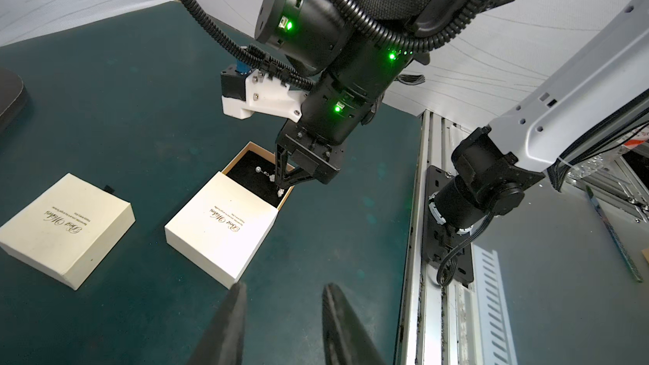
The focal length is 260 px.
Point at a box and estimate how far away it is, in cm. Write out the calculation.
Pixel: (61, 235)
Edge pixels: (35, 199), (103, 257)
Span in the image = sqrt((103 - 35)**2 + (257 - 199)**2) = 89 px
True span ~ 8.5 cm
Depth = focal length * true span / span in the image = 260 * 8.5 / 89 = 24.8 cm
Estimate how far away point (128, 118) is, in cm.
39.5
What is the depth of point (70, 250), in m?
0.235
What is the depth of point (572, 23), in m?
0.451
